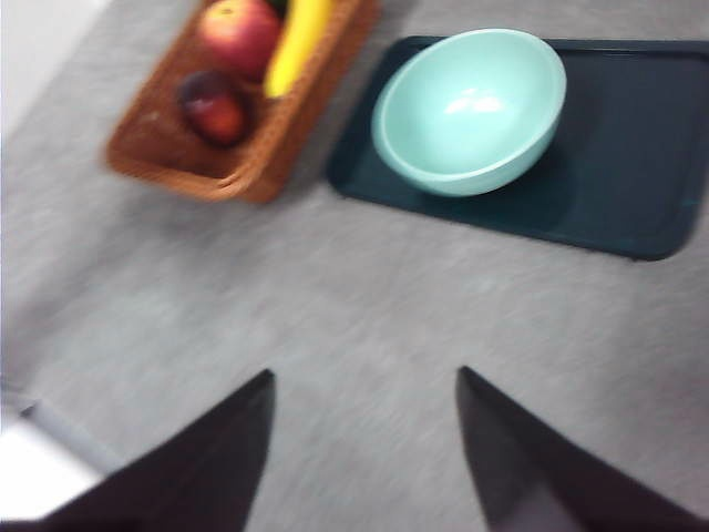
Width-wise, the teal bowl comes in at 12.3 centimeters.
In this image, the depth of the dark tray is roughly 31.9 centimeters.
